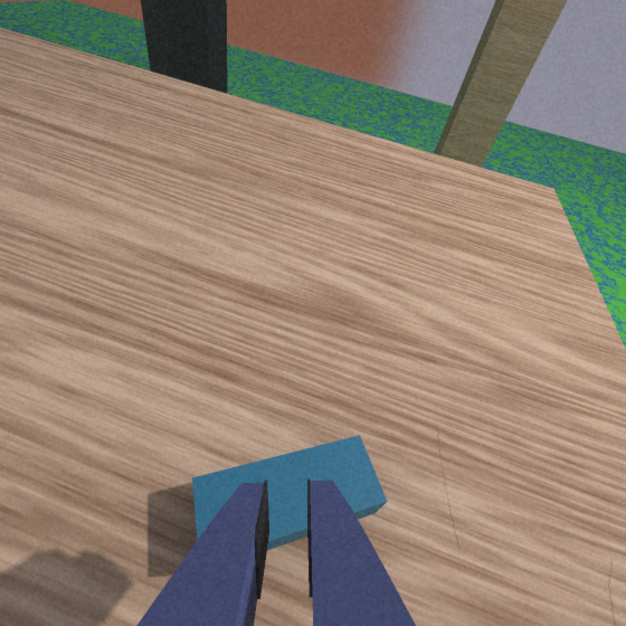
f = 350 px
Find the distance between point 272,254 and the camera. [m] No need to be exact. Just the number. 0.31
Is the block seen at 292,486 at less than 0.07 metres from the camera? No
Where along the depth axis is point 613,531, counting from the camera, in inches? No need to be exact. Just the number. 7
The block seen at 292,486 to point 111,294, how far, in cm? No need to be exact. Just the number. 18
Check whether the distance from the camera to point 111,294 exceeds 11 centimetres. Yes
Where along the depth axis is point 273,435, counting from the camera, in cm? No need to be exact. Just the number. 19
